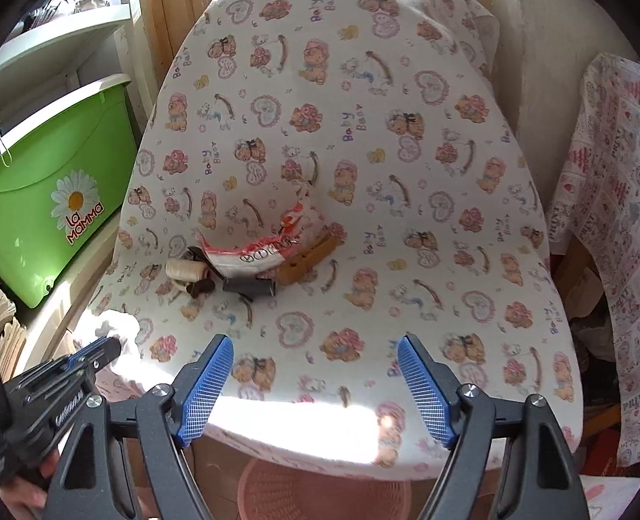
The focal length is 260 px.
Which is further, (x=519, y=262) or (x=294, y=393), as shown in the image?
(x=519, y=262)

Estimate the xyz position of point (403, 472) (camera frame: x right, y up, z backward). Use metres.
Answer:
(0.058, -0.144, -0.124)

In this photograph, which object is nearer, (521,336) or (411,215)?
(521,336)

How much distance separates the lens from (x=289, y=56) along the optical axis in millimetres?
194

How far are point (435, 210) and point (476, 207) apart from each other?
54 mm

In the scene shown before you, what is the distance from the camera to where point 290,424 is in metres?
0.151

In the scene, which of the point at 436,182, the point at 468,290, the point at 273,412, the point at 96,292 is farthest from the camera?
the point at 96,292

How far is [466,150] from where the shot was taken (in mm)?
222

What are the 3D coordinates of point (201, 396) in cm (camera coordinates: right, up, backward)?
(-4.3, -4.9, -7.7)

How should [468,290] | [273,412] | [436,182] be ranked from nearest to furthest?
[273,412]
[468,290]
[436,182]

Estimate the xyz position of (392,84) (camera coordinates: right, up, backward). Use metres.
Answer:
(0.069, 0.168, -0.197)

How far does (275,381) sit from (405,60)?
0.301 m

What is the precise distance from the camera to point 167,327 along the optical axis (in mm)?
223

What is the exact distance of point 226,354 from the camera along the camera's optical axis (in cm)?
10.8

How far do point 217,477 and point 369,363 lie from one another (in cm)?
54.7

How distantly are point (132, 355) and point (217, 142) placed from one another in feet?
0.804

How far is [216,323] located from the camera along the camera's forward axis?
0.728 feet

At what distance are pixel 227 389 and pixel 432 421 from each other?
15.7 centimetres

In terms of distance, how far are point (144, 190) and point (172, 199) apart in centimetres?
4.3

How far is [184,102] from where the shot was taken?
0.227 m

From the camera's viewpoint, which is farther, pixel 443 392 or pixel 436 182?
pixel 436 182

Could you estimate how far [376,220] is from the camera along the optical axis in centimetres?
27.9

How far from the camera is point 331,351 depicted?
19.1cm
